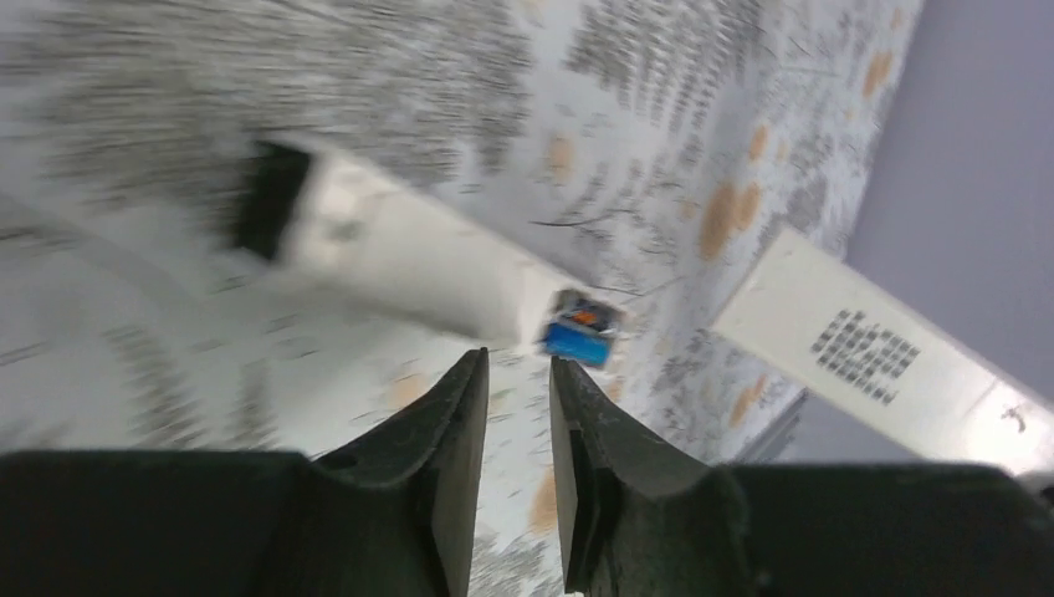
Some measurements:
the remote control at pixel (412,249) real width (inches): 1.2
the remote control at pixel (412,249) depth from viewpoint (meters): 0.127
